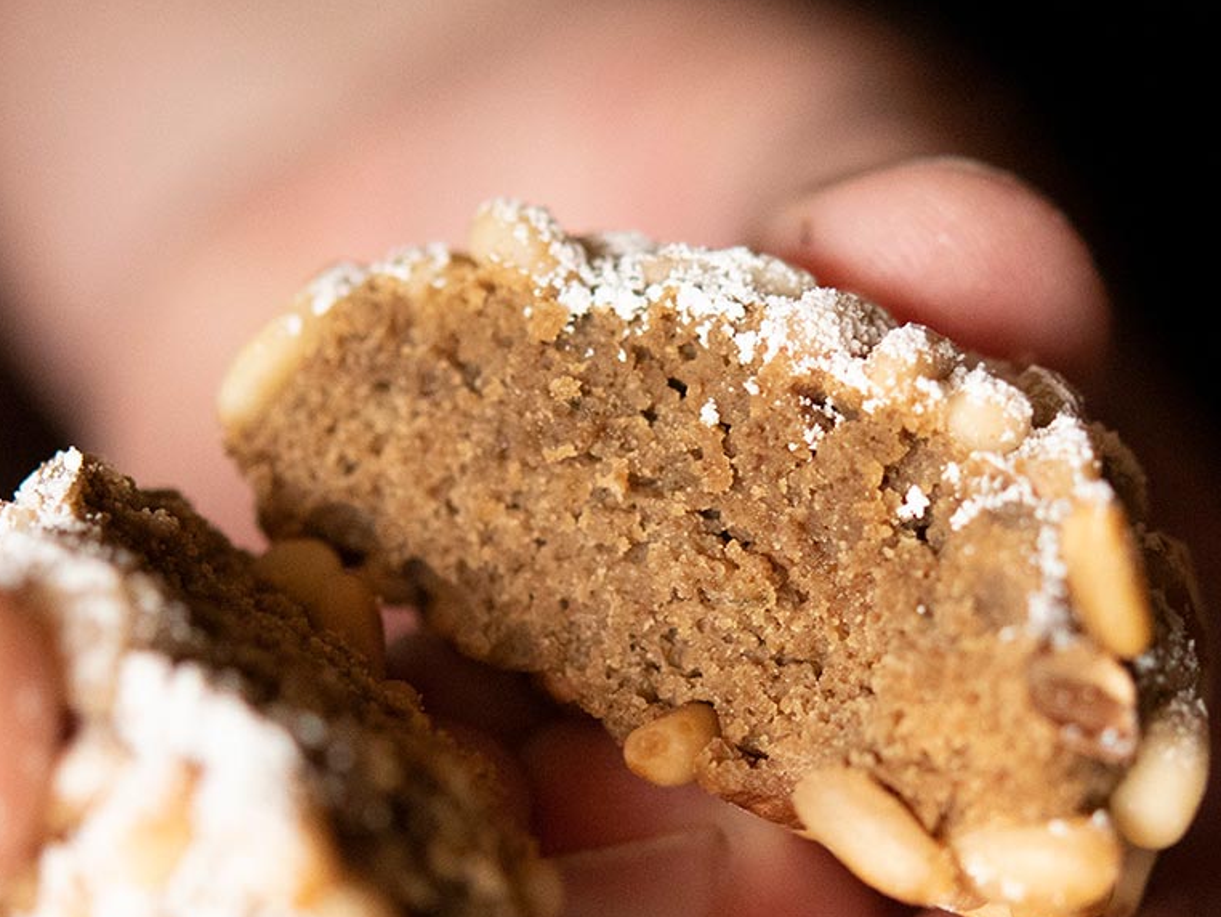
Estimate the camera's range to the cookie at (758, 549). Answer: approx. 13.1 cm
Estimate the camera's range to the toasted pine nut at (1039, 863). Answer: approx. 12.2 cm
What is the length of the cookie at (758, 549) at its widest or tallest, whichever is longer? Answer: approx. 5.1 cm
